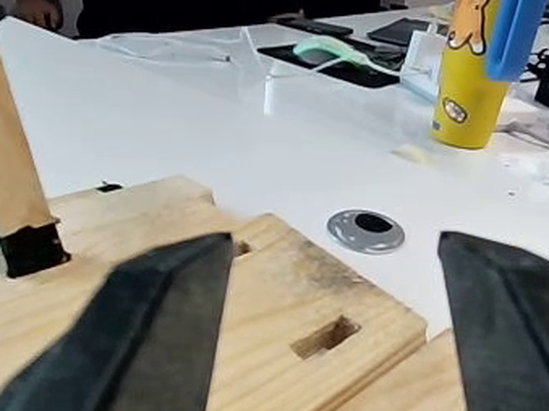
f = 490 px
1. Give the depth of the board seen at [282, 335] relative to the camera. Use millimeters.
around 223 millimeters
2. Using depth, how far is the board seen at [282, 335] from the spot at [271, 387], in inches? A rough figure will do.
around 1 inch
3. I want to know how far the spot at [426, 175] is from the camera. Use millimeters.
around 457 millimeters
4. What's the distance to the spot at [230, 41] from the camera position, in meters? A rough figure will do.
around 0.88 meters
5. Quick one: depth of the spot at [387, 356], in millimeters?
around 215 millimeters
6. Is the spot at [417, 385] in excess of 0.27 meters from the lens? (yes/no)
no
